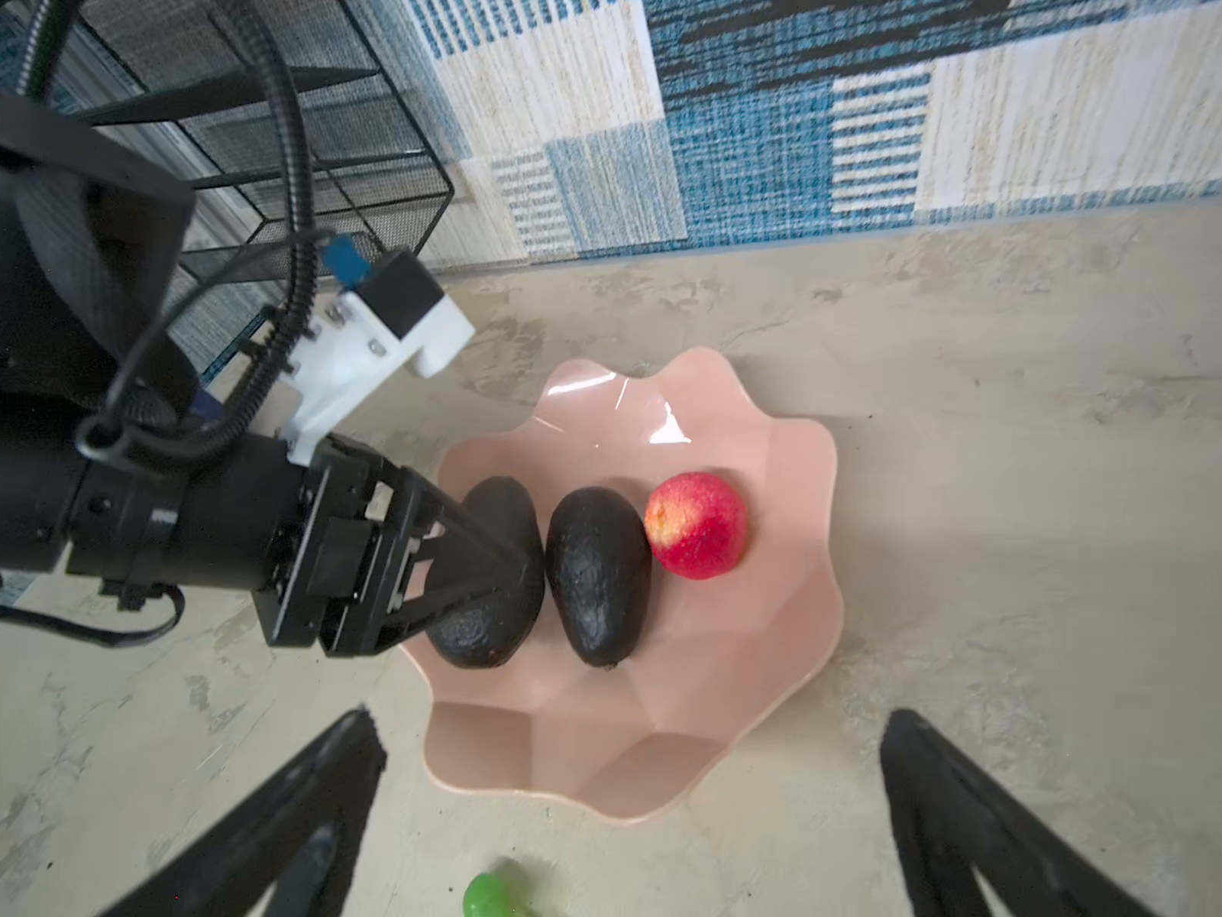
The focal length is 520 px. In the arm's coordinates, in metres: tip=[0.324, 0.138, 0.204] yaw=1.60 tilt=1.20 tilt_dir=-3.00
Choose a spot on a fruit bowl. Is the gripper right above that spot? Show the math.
Fruit bowl: at (610, 740)
Going straight down, the gripper lands at: (754, 862)
Error right in the picture ~ -0.058 m
Error up in the picture ~ 0.043 m
Picture right, in the arm's axes = (cos(yaw), sin(yaw)) = (cos(1.60), sin(1.60)) = (-0.029, 1.000)
Picture up, in the arm's axes = (-sin(yaw), cos(yaw)) = (-1.000, -0.029)
Move = error right * picture right + error up * picture up = -0.058 * (-0.029, 1.000) + 0.043 * (-1.000, -0.029) = (-0.041, -0.059) m
Target = tip + move = (0.324, 0.138) + (-0.041, -0.059) = (0.283, 0.079) m
Length of the move = sqrt((-0.041)**2 + (-0.059)**2) = 0.072 m
Lined up (within 0.02 m)? 0.072 >= 0.02, so no
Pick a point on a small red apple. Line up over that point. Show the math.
Small red apple: at (696, 517)
Going straight down, the gripper lands at: (754, 862)
Error right in the picture ~ -0.004 m
Error up in the picture ~ 0.141 m
Picture right, in the arm's axes = (cos(yaw), sin(yaw)) = (cos(1.60), sin(1.60)) = (-0.029, 1.000)
Picture up, in the arm's axes = (-sin(yaw), cos(yaw)) = (-1.000, -0.029)
Move = error right * picture right + error up * picture up = -0.004 * (-0.029, 1.000) + 0.141 * (-1.000, -0.029) = (-0.141, -0.008) m
Target = tip + move = (0.324, 0.138) + (-0.141, -0.008) = (0.183, 0.130) m
Length of the move = sqrt((-0.141)**2 + (-0.008)**2) = 0.141 m
Already lined up (within 0.02 m)? 0.141 >= 0.02, so no
